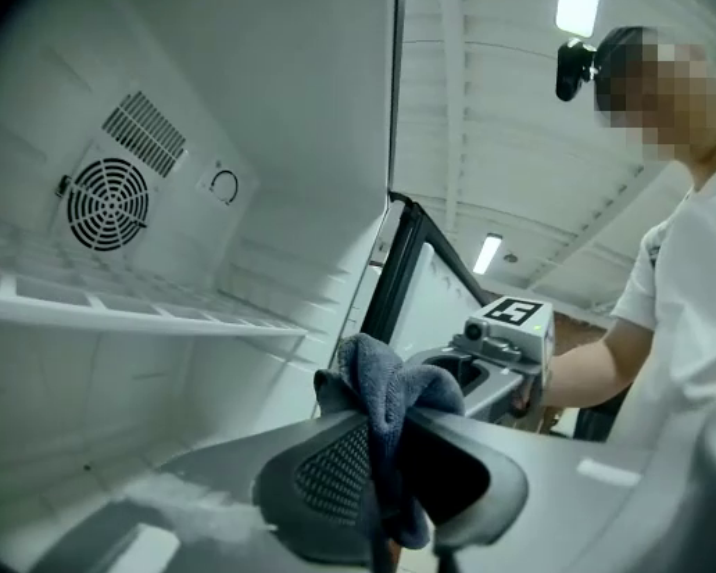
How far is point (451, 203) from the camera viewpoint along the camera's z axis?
233.9 cm

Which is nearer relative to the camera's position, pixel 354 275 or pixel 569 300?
pixel 354 275

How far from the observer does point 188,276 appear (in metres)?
0.24

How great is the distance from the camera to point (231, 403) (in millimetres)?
245

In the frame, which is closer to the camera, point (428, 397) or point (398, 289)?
point (428, 397)

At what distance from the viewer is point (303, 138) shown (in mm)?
200

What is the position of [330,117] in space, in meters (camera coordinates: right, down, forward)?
(-0.027, -0.153, 0.163)

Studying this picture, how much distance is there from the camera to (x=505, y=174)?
1697mm

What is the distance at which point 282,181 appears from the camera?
29.3cm

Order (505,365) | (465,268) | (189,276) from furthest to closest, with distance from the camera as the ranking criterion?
(465,268) > (189,276) > (505,365)

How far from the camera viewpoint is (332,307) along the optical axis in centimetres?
26.0

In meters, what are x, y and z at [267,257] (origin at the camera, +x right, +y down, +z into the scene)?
(-0.126, -0.041, 0.281)

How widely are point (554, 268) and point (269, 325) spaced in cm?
363.5

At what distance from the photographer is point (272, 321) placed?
0.23m

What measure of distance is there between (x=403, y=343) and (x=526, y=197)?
2.54 metres

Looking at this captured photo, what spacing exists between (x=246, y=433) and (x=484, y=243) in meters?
2.80

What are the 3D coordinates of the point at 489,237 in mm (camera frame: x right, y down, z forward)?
(1511, -593, 2148)

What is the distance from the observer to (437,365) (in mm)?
190

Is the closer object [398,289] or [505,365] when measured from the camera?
[505,365]

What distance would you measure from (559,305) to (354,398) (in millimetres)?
4365

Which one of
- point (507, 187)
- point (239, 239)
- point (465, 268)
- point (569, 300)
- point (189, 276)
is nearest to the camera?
point (189, 276)

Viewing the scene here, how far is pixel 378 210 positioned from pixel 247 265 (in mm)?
197

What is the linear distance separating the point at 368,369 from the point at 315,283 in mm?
183
